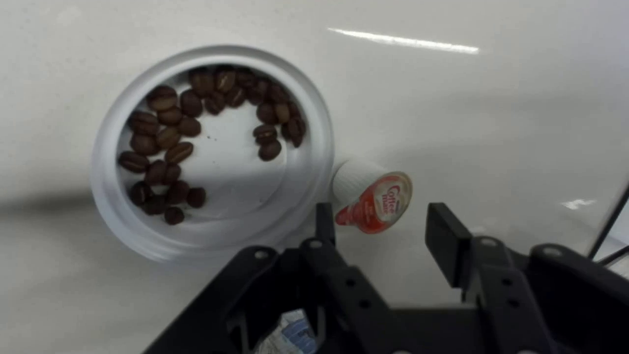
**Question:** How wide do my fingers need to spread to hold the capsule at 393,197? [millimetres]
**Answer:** Probably around 39 millimetres.

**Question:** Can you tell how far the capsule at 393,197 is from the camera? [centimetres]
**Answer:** Somewhere near 17.7 centimetres.

